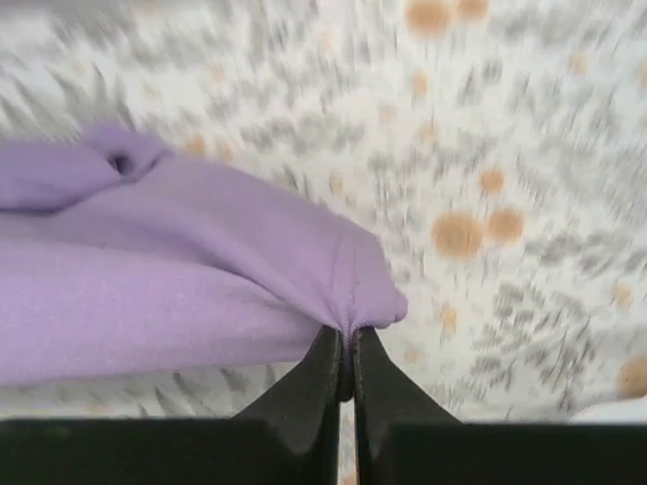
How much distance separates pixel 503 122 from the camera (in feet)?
1.45

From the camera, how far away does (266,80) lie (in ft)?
1.54

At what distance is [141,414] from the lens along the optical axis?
0.43 meters

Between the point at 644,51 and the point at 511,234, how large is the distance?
0.21 metres

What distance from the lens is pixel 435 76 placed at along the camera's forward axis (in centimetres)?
45.7

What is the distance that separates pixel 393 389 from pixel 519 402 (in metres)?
0.34

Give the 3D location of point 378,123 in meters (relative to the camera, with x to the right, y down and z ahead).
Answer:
(0.048, -0.101, 0.451)

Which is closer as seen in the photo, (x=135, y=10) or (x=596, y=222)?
(x=596, y=222)

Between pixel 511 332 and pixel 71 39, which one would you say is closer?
pixel 511 332

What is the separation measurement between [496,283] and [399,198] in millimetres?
105

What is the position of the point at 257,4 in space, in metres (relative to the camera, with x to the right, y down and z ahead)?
(-0.060, -0.217, 0.488)

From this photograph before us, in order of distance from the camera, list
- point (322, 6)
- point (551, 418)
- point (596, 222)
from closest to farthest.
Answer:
point (551, 418) < point (596, 222) < point (322, 6)

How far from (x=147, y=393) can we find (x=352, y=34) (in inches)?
13.81

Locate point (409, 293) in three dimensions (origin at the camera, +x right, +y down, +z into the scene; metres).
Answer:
(0.069, 0.041, 0.416)

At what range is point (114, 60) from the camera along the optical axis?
1.599 ft

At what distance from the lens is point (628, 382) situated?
385 millimetres

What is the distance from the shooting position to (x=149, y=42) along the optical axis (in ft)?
1.60

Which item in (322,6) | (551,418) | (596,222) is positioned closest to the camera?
(551,418)

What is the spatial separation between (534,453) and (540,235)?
41.8 cm

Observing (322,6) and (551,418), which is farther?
(322,6)

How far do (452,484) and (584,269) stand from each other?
427 millimetres

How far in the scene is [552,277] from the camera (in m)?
0.41

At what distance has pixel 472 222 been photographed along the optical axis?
1.393ft
